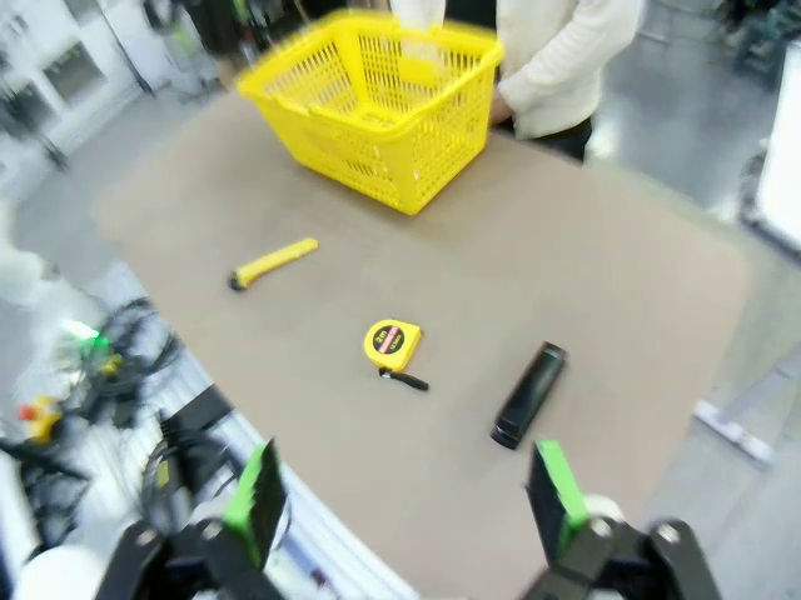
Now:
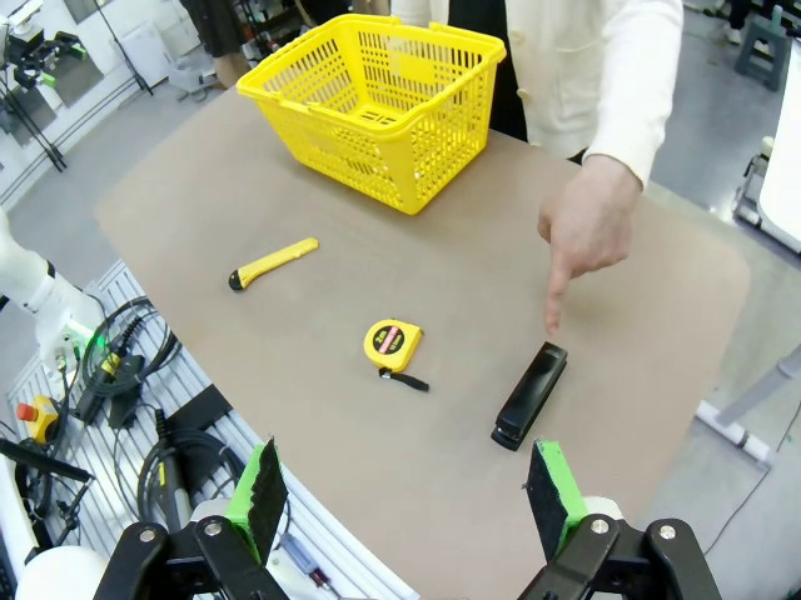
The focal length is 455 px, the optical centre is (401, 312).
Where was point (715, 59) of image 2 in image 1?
[714, 59]
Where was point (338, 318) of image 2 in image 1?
[338, 318]
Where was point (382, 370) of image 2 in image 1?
[382, 370]
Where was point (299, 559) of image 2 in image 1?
[300, 559]
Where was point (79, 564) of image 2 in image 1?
[78, 564]
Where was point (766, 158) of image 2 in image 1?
[761, 159]
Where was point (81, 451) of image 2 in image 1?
[87, 450]
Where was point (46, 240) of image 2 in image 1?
[46, 240]
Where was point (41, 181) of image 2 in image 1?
[43, 182]
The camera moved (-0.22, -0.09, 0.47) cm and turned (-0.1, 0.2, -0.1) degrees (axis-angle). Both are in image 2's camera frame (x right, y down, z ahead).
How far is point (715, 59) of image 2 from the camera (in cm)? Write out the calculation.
Match in image 1: (714, 59)
Lens distortion: too large to triangulate
Estimated depth ≈ 219.8 cm
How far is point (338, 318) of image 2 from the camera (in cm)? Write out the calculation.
Match in image 1: (338, 318)
Lens distortion: small
Corrected for the turn = (338, 318) rotated by (0.1, -0.2, 0.1) degrees = (336, 317)
Parallax in x = 336 − 338 = -2 px, too small to triangulate
Estimated depth ≈ 58.7 cm
